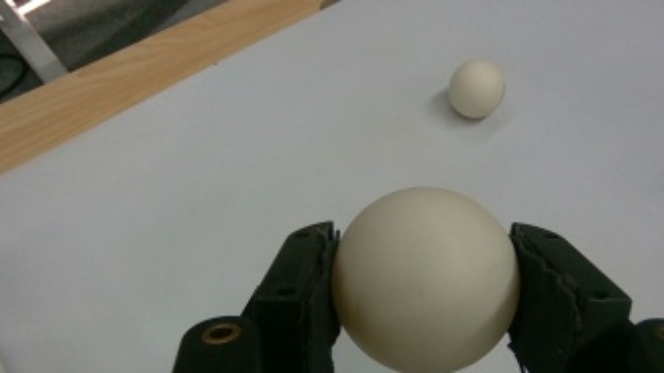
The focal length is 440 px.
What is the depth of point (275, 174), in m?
0.30
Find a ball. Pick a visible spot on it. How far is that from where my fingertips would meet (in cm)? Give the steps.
Where the fingertips would meet: pixel (418, 274), depth ≈ 11.4 cm
Ball: pixel (398, 310), depth ≈ 8.3 cm
Forward = object depth − fingertip depth = 8.3 − 11.4 = -3.1 cm
Right of the fingertips ≈ -0.6 cm
Down from the fingertips ≈ 0.5 cm
Distance = √(forward² + right² + down²) = √((-3.1)² + (-0.6)² + 0.5²) = 3.2 cm
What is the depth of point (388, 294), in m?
0.08
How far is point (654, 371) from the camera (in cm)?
6.2
